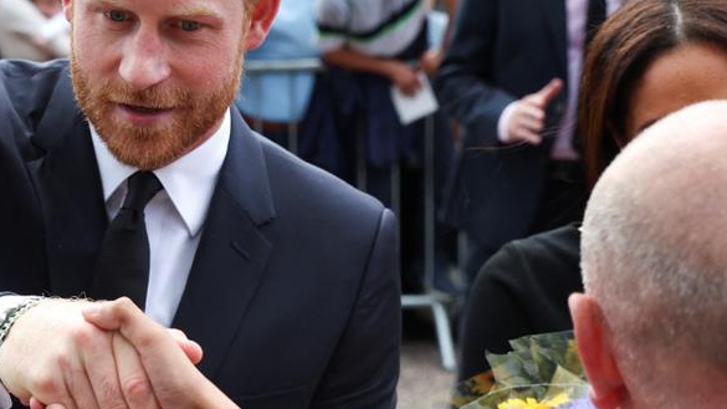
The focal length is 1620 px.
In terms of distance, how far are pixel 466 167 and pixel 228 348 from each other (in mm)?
4090

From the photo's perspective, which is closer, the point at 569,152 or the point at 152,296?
the point at 152,296

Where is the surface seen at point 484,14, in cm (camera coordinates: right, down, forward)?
(46, -74, 637)

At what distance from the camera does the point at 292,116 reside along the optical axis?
8684 millimetres

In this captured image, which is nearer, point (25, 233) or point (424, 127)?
point (25, 233)

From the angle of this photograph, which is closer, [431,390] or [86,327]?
[86,327]

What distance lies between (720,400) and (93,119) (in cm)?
124

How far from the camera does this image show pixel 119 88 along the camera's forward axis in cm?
247

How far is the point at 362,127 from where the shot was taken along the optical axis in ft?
28.7

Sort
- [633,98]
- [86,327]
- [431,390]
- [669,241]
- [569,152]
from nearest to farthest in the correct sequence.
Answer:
[669,241]
[86,327]
[633,98]
[569,152]
[431,390]

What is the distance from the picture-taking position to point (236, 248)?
2542mm

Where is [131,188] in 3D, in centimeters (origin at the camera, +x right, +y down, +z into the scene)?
(-36, -3, 250)

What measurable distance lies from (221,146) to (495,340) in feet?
2.45

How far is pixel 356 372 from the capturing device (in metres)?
2.58

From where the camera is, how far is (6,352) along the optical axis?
7.09ft

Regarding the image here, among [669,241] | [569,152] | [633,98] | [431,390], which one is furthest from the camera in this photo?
[431,390]

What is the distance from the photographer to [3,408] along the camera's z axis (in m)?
2.30

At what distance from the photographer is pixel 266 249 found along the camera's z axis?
2.56 metres

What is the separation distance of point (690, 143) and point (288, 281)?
102 centimetres

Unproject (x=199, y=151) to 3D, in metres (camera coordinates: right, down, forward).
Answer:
(-0.26, -0.09, 2.59)

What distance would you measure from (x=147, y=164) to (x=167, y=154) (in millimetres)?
35

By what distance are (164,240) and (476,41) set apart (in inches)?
156

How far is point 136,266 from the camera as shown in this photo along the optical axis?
2.49 metres
